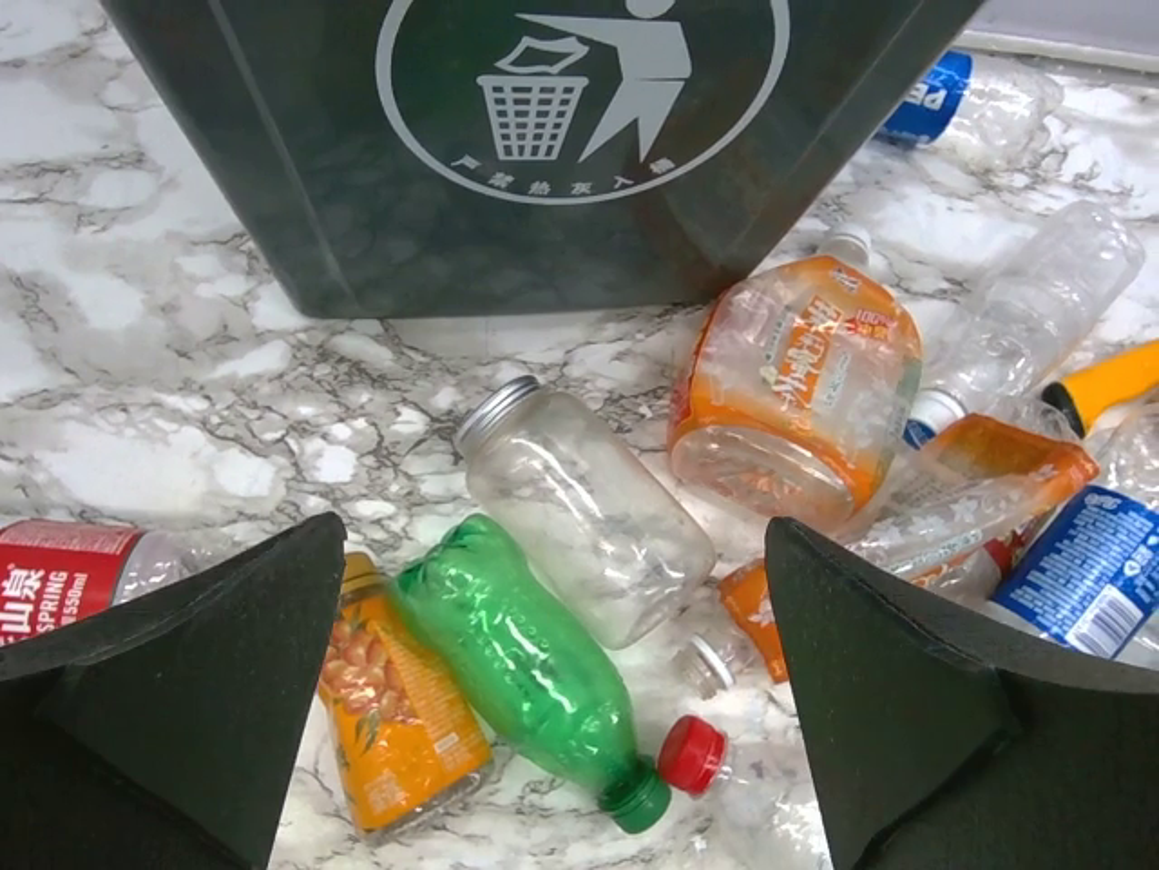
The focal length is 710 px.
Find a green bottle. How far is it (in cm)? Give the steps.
Pixel: (529, 666)
Opposite edges: (433, 549), (655, 822)
Size in the image = √((655 - 433)² + (822 - 549)²) = 352 px
Actual size ≈ 15.8 cm
Distance from the camera = focal length × actual size / size in the image = 710 × 15.8 / 352 = 31.9 cm
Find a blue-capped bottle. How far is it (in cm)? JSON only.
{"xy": [1080, 589], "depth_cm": 32.8}
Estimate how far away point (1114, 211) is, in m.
0.515
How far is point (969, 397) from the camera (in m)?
0.393
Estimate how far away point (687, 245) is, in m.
0.349
